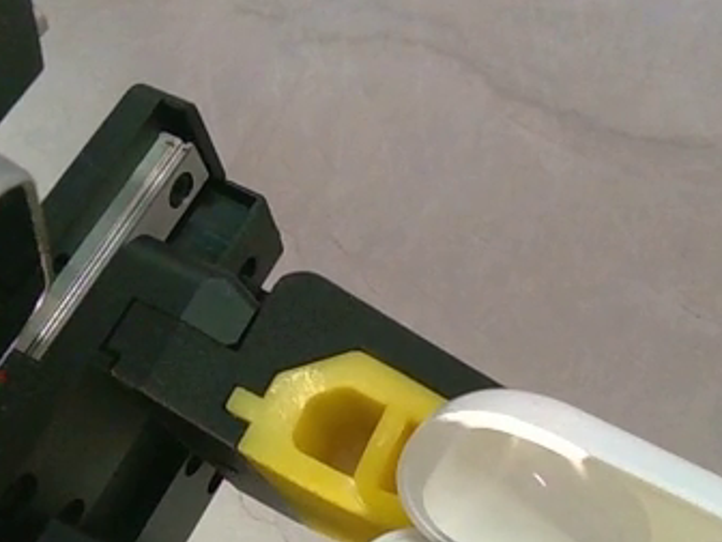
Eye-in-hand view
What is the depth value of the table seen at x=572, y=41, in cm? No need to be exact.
About 40 cm
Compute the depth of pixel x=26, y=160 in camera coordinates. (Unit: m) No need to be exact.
About 0.45 m
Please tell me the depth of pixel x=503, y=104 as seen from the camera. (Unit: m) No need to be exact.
About 0.39 m
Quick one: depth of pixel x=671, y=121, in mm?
About 364 mm
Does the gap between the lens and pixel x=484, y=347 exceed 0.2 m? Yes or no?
Yes
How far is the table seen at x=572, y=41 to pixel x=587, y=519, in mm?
About 340 mm
